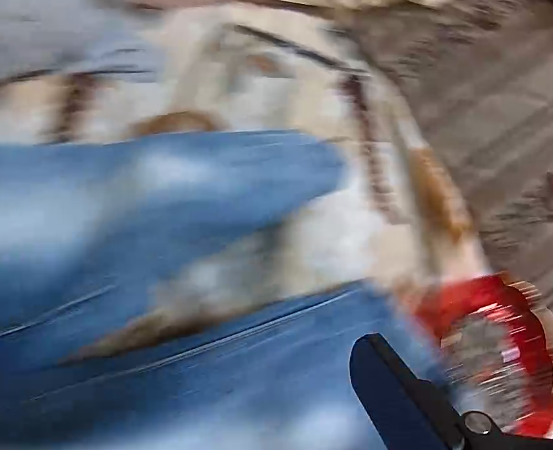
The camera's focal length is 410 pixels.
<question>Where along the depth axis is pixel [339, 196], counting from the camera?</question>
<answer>406 mm</answer>
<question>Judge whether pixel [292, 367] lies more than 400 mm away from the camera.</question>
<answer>nope</answer>
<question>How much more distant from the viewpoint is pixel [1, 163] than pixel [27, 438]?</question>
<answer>79 mm</answer>
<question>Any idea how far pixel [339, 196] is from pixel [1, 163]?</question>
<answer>309 mm</answer>
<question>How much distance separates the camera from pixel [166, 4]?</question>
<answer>482 mm</answer>
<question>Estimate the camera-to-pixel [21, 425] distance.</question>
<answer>166 mm</answer>
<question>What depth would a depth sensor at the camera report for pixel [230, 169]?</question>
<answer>301 mm</answer>
